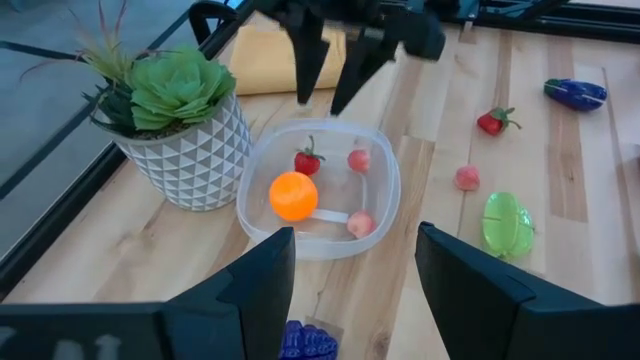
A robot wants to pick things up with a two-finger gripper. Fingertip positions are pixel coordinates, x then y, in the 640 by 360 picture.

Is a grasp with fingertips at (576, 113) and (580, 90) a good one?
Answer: Yes

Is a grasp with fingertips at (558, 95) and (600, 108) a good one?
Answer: No

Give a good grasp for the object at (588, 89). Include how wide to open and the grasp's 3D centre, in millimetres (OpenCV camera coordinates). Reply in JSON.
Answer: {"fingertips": [[536, 88], [604, 111]], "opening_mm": 88, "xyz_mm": [348, -118, 453]}

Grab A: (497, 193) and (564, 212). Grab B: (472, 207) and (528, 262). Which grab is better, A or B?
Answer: B

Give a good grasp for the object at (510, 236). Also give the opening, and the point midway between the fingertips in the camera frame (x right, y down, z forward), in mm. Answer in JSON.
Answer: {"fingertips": [[467, 220], [535, 241]], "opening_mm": 70, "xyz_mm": [192, 51, 347]}

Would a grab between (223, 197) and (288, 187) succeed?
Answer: No

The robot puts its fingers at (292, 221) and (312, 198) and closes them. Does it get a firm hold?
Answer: No

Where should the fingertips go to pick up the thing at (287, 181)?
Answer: [[264, 213], [326, 196]]

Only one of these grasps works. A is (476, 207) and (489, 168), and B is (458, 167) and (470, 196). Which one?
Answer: B

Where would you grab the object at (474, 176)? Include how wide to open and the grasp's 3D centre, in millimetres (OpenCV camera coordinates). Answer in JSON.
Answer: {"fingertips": [[446, 173], [486, 190]], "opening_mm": 49, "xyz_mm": [173, -2, 391]}

